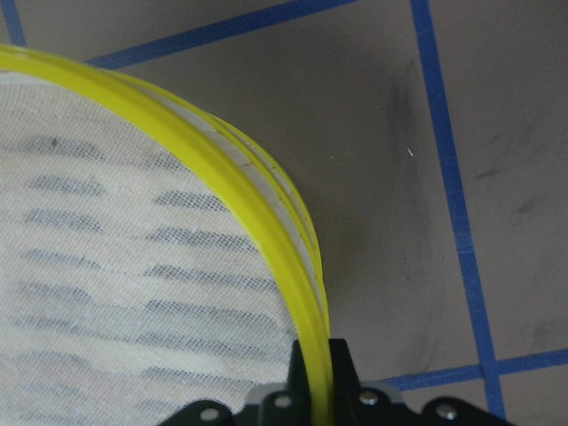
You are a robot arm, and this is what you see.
From the viewpoint of this shot, is point (227,411) under 8 centimeters away? (Y/N)
N.

From the camera's viewpoint, is point (158,193) closer in than point (542,205)? (Y/N)
Y.

Depth to point (365,19), please. Roughly is fine.
23 centimeters.

Taking depth into account, what's the distance between point (365,19) and point (121,302)? Roughly is fine.
20 centimeters.

What depth would a depth sensor at the camera report for point (121,302)? Roughly is fine.
16 centimeters.

From where the camera sits, does point (327,386) lie nearer than point (436,390)? (Y/N)
Y.

